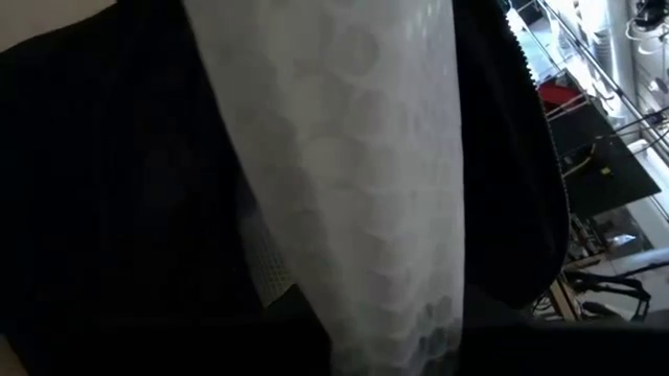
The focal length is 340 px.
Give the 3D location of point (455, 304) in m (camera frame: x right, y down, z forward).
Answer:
(0.022, 0.021, 0.062)

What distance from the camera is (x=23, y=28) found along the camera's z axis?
0.217 metres

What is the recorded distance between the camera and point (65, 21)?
0.789ft

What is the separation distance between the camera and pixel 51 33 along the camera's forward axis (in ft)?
0.717

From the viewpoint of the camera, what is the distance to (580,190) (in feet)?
6.659

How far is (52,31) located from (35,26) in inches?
0.53

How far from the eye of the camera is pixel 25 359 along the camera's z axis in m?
0.150

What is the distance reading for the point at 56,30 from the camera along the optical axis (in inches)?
8.74

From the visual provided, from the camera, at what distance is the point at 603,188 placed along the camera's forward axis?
6.448 feet

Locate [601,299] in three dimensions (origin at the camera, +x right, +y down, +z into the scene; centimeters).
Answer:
(194.7, 80.6, 246.5)

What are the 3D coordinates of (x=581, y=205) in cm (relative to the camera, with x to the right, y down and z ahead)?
(148.0, 9.5, 202.8)

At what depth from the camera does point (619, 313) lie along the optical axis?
2.357m

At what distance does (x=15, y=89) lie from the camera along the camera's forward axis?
0.191m
